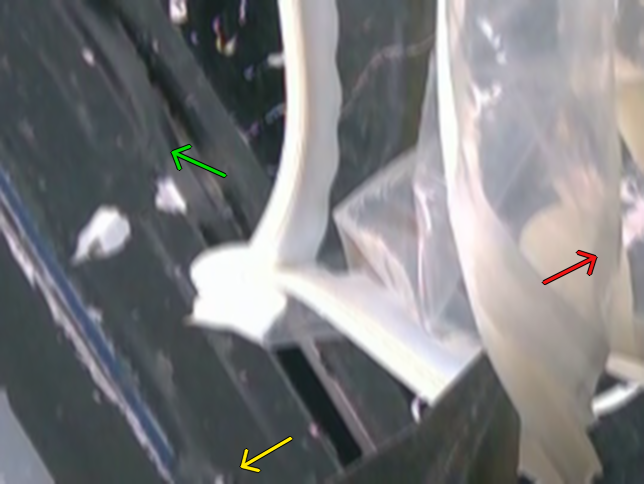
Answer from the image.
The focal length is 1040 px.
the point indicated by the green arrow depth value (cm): 31.7
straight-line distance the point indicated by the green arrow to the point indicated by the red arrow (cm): 20.5
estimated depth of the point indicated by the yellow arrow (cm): 33.0
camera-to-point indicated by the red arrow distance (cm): 12.7
